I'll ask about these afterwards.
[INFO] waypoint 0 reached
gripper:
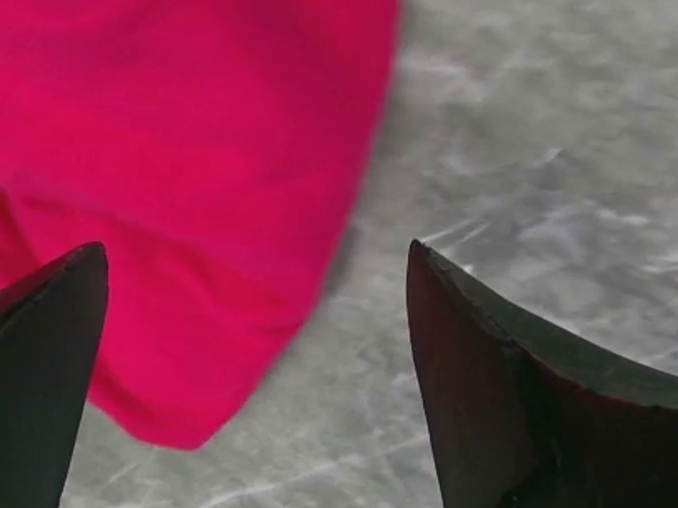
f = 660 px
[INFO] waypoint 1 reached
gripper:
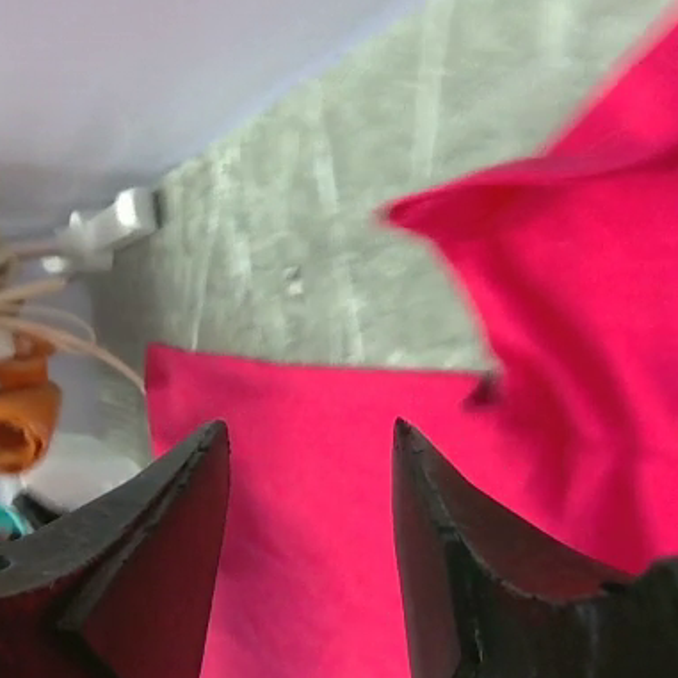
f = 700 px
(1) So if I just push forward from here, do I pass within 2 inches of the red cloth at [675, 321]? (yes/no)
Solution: no
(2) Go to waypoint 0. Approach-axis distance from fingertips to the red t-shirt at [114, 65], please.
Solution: ~2.6 inches
